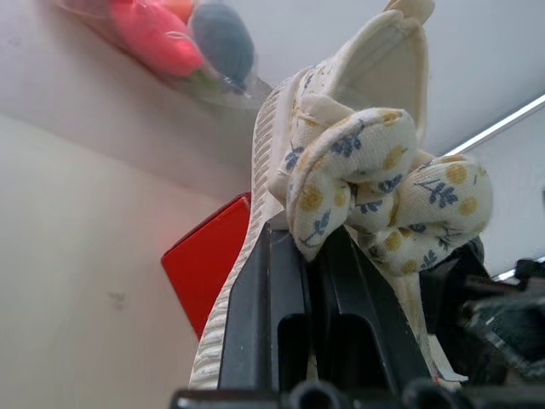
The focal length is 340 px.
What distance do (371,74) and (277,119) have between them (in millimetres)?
38

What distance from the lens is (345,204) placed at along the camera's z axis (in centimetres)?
7.1

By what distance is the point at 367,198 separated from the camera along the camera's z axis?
0.074 meters

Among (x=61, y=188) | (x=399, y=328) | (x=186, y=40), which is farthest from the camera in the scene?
(x=186, y=40)

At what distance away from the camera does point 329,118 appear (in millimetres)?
80

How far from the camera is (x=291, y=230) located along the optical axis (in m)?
0.070

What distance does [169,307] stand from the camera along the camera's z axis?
0.719 feet

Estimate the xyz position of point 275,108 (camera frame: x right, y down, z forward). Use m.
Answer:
(0.001, -0.039, 0.136)

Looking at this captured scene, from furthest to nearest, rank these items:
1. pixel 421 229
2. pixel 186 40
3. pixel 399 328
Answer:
pixel 186 40 > pixel 421 229 > pixel 399 328

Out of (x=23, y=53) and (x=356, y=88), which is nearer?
(x=356, y=88)

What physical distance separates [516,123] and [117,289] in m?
0.960

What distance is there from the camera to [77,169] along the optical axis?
21.8 centimetres

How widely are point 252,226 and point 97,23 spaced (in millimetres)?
289

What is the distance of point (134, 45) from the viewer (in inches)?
12.10

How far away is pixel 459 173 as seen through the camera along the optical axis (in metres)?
0.075

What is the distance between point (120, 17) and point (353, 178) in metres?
0.307

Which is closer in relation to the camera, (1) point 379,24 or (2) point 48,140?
(1) point 379,24

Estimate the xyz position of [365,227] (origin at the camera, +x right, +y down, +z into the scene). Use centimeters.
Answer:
(2.3, 0.5, 8.1)

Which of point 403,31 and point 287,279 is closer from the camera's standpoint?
point 287,279

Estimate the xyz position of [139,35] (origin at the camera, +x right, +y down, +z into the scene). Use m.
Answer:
(-0.118, -0.153, 0.299)

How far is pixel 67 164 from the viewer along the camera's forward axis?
8.43 inches

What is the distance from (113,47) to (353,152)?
1.077 ft
